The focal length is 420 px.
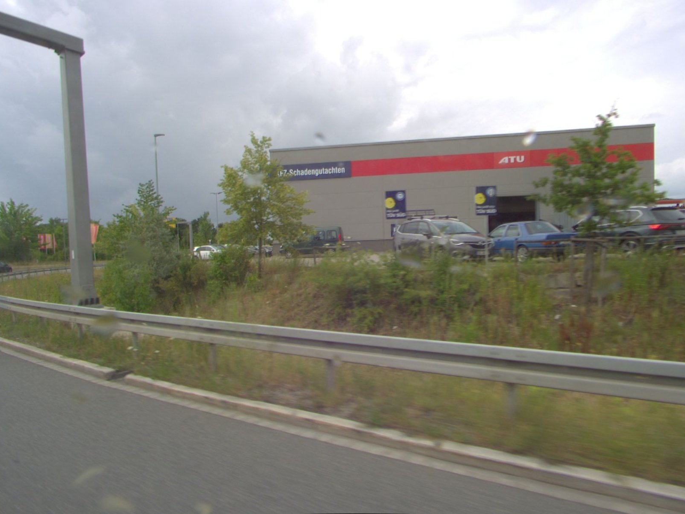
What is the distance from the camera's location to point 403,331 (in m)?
10.4

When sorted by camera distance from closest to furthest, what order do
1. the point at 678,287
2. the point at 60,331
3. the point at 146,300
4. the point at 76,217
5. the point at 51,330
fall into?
the point at 51,330, the point at 60,331, the point at 678,287, the point at 76,217, the point at 146,300

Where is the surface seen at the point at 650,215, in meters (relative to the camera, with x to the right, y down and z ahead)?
(9.11, -1.18, 12.13)

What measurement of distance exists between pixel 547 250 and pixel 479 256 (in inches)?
79.8

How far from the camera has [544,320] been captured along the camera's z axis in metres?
9.05

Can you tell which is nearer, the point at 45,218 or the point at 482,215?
the point at 482,215

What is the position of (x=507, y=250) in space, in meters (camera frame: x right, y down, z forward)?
(5.69, -0.21, 14.25)

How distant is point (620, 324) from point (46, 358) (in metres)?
11.8

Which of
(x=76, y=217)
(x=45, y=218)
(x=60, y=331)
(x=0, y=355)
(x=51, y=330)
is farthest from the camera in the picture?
(x=45, y=218)

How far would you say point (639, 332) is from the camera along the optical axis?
31.1 feet

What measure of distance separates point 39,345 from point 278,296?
647 cm

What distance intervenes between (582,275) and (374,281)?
5694 mm

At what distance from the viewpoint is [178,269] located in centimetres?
1807

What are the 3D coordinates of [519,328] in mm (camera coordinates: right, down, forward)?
(4357, 1697, 10144)

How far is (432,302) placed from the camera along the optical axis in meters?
11.1

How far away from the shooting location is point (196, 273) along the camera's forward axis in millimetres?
18094

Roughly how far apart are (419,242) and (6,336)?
37.4ft

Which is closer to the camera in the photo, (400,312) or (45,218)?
(400,312)

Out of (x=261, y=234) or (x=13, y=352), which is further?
(x=261, y=234)

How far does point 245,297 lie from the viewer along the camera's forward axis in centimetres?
1479

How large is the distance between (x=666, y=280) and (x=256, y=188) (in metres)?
11.7

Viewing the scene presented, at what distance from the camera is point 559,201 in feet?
35.0

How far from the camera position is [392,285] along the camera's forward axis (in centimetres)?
1077
